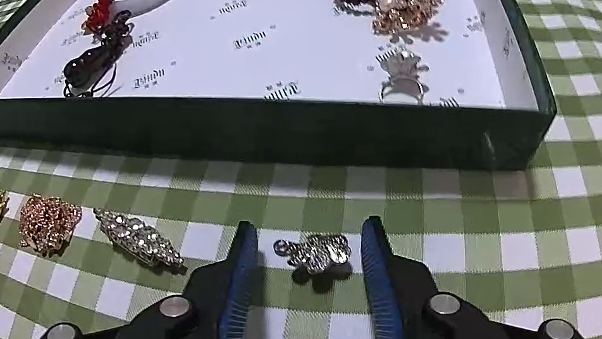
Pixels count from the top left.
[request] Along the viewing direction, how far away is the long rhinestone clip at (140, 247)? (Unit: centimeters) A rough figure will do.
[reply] 13cm
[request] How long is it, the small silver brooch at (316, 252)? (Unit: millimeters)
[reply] 21mm
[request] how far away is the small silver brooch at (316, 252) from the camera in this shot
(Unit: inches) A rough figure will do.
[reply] 5in
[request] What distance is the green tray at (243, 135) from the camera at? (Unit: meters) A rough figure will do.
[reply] 0.14m
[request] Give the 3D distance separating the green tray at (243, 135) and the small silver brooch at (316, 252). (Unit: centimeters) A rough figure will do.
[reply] 5cm
